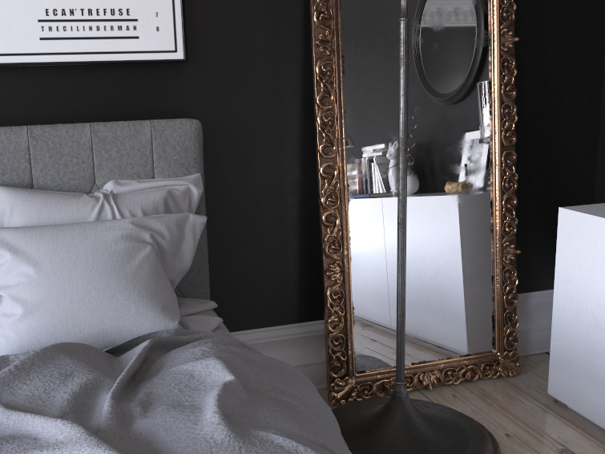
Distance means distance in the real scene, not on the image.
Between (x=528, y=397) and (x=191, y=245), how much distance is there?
5.72 ft

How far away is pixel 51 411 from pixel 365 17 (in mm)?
2119

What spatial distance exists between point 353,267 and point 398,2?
1.17m

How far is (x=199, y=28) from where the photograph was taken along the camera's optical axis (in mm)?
2910

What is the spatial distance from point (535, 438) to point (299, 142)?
1.57 metres

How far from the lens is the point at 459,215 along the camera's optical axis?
3326 mm

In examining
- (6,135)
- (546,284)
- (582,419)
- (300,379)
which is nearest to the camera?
(300,379)

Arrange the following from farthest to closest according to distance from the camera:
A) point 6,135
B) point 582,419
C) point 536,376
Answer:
1. point 536,376
2. point 582,419
3. point 6,135

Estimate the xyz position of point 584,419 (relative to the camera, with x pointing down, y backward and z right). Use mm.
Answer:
(813, -3056, 1192)

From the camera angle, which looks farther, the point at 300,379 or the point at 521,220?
the point at 521,220

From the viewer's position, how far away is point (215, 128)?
9.88ft

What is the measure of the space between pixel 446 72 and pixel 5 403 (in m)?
2.35

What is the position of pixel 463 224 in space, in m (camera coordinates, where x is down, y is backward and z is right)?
(-0.01, -3.34, 0.75)

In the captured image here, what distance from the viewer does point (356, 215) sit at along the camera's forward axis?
124 inches

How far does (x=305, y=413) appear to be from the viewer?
6.02 feet

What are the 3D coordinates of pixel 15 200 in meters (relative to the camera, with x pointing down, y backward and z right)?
(-0.10, -2.49, -1.02)

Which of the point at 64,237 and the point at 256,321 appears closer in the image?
the point at 64,237

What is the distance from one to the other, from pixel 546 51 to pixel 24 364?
280 centimetres

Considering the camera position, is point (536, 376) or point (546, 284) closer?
point (536, 376)

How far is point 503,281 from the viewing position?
11.3 feet

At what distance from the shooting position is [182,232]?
8.35ft

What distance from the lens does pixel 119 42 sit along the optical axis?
2765 mm

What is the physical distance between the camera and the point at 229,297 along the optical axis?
10.4 feet
